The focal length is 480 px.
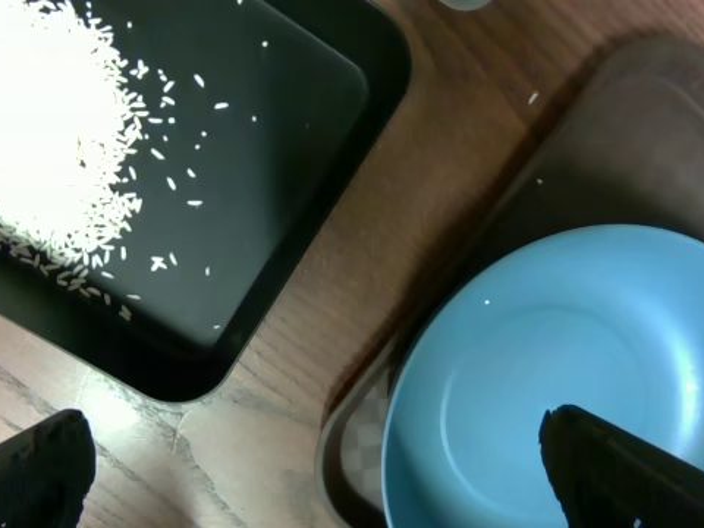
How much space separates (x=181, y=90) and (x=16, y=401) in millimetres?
172

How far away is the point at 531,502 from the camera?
266mm

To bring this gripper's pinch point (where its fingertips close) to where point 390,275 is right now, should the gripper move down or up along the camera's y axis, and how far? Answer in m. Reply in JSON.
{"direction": "up", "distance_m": 0.028}

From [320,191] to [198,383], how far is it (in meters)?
0.11

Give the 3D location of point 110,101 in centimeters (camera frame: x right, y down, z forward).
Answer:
(-11.3, -7.6, 21.3)

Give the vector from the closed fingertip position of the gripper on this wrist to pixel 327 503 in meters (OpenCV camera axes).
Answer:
(-0.004, 0.088, 0.147)

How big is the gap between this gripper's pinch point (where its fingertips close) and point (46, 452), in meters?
0.05

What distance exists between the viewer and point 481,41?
0.24m

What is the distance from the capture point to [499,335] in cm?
25.4

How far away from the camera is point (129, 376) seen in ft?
0.64

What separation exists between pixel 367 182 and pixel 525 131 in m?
0.09

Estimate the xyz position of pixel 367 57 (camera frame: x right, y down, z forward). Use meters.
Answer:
(0.007, -0.098, 0.226)

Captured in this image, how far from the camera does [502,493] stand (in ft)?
0.86

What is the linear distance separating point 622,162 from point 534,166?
5.1 cm

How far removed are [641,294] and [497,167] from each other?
0.10 metres

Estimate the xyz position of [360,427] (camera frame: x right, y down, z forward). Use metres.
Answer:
(0.004, 0.085, 0.249)

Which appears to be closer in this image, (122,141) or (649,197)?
(122,141)

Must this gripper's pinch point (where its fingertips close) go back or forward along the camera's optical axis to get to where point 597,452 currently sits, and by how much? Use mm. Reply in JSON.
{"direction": "back", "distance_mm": 17}

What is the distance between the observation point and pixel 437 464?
10.02 inches

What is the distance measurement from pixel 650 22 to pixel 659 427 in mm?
215

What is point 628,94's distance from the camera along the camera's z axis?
0.26 m

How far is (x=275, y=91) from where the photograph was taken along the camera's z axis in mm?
225

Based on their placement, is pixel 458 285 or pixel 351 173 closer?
pixel 351 173

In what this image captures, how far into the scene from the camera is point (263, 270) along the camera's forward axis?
23.1 cm

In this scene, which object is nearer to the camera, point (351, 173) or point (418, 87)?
point (351, 173)
